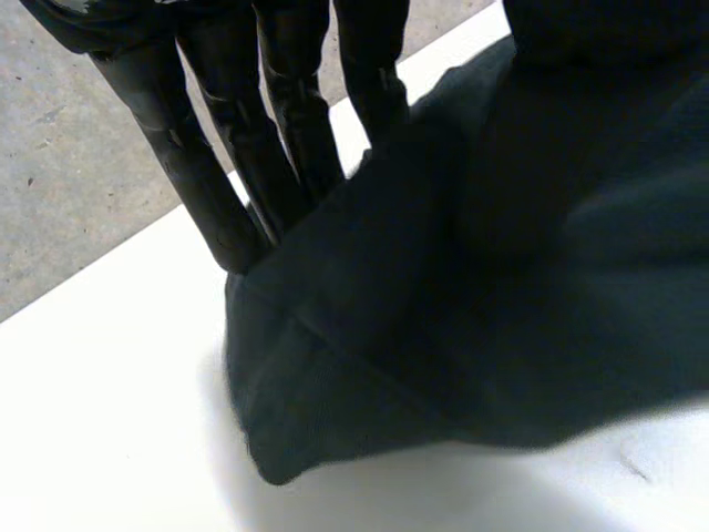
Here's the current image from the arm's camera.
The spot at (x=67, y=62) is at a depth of 43.5 cm.
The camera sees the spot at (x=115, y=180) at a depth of 47.9 cm.
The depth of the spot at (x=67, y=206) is 45.7 cm.
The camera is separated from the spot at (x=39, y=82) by 42.5 cm.
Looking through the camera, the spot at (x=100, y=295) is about 42.8 cm away.
